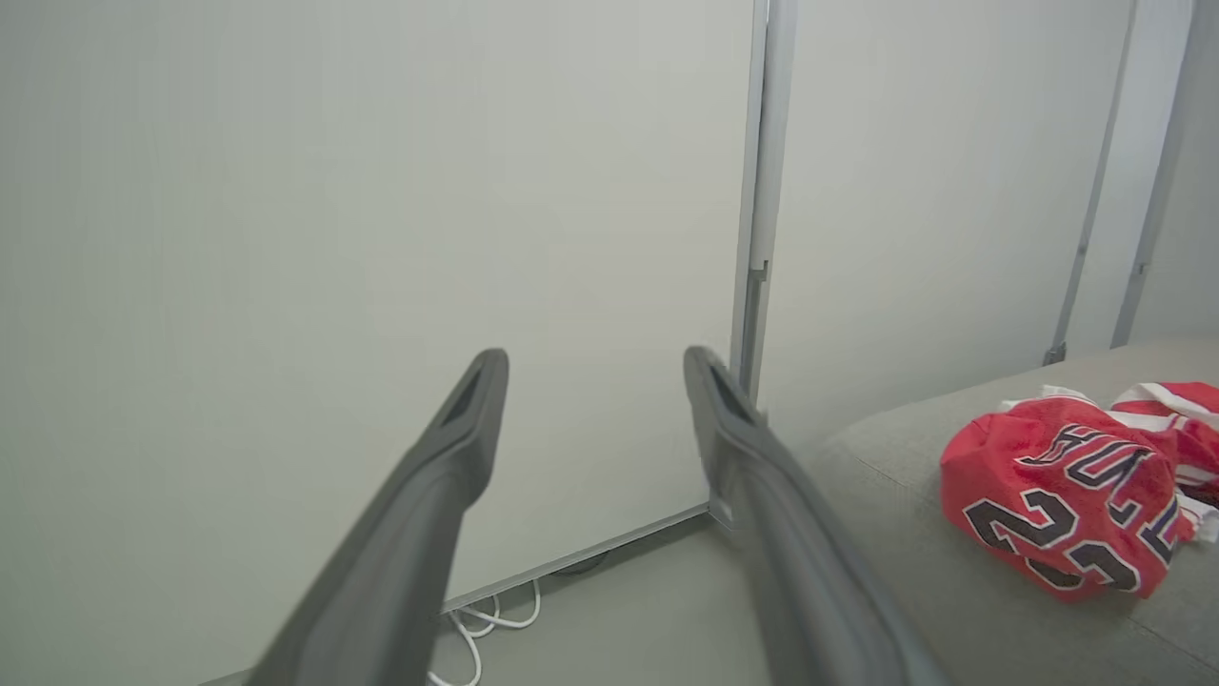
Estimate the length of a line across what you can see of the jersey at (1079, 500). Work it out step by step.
True span ~ 15.7 cm
Opposite edges: (1079, 393), (1079, 598)
Span in the image = 598 - 393 = 205 px
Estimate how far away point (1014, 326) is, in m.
1.193
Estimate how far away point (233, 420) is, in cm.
46.6
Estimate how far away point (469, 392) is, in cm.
9.4
